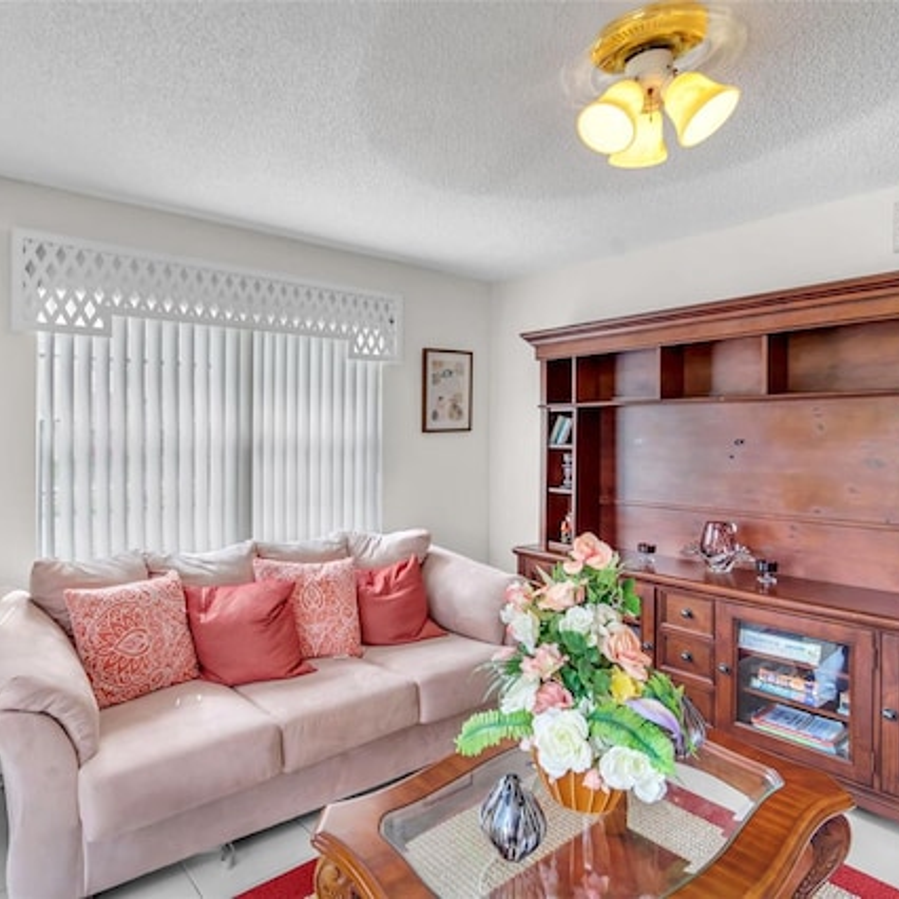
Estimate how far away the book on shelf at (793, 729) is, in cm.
260.5
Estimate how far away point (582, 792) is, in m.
1.593
